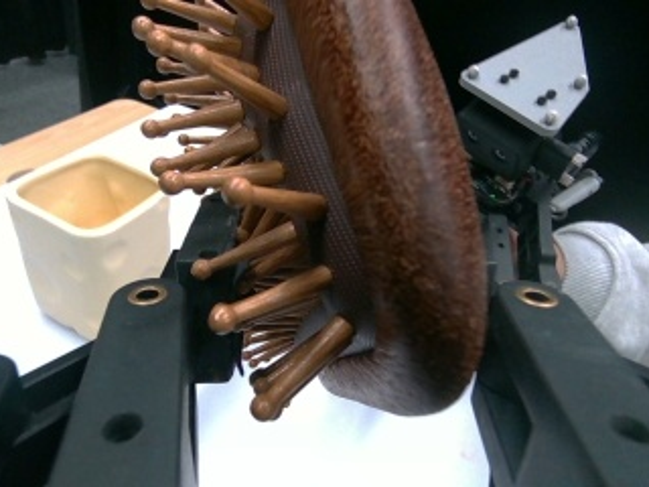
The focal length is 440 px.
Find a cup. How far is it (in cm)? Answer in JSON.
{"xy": [88, 203], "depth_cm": 33.5}
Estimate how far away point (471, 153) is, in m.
0.253
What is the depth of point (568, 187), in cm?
24.8
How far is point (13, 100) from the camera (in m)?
1.870
